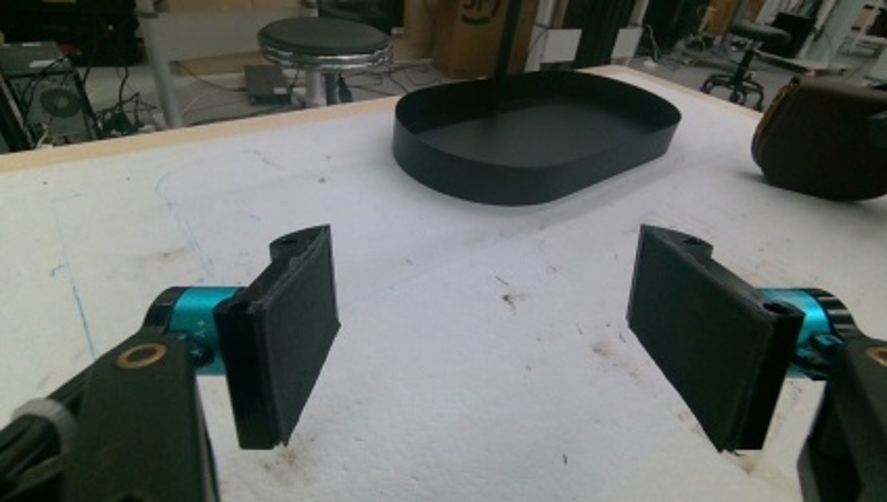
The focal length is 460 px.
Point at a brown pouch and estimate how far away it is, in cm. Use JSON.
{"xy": [816, 143], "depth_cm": 35.1}
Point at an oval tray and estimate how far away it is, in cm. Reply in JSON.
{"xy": [509, 141], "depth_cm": 39.8}
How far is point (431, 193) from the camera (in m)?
0.312
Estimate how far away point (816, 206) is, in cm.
36.6
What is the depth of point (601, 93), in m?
0.490
